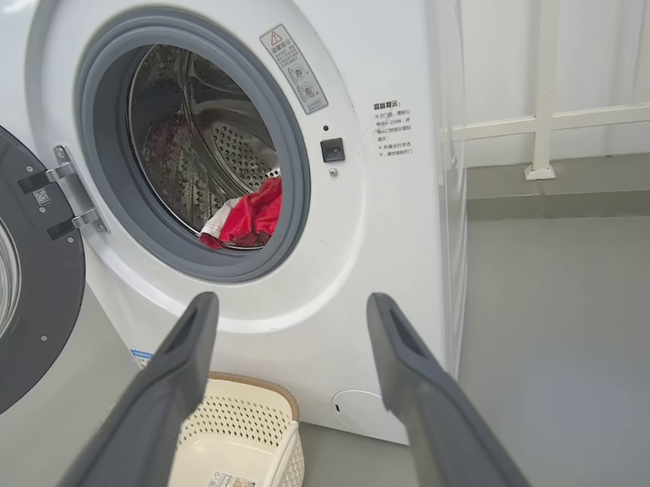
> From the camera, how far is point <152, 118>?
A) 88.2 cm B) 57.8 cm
B
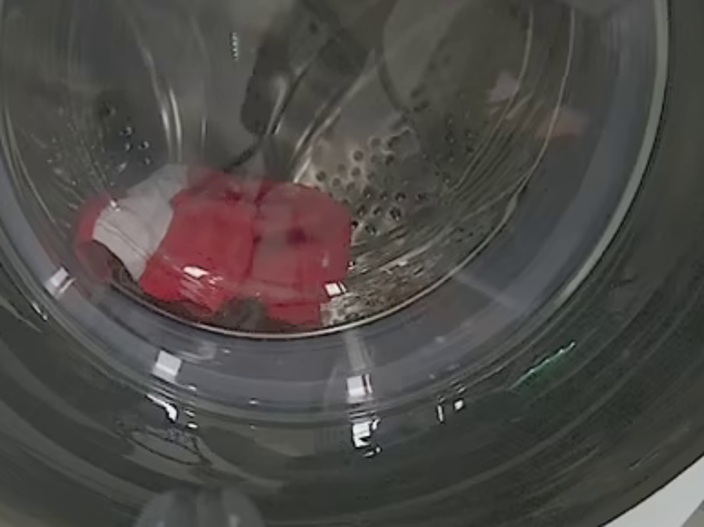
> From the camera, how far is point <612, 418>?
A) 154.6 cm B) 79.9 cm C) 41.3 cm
C
